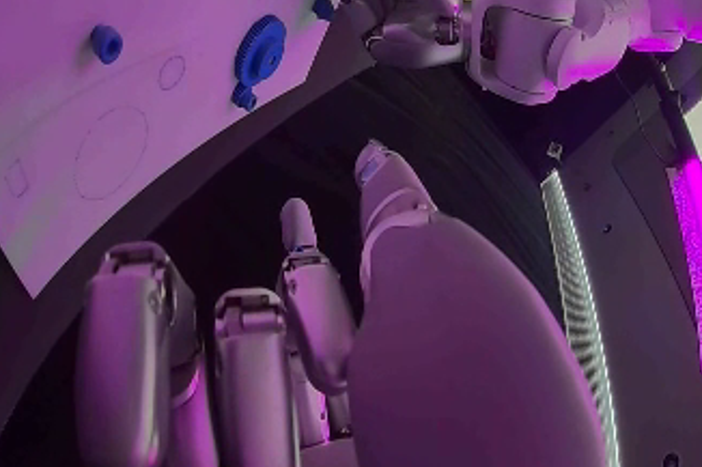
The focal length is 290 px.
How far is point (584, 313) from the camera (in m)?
1.542
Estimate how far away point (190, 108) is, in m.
0.203
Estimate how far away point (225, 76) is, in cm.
22.1
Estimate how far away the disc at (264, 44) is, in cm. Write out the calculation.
True span ≈ 5.4 cm
Edges: (246, 82), (277, 20)
Apparent span = √((277 - 246)² + (82 - 20)²) = 69 px
Distance from the camera = focal length × true span / apparent span = 290 × 5.4 / 69 = 22.7 cm
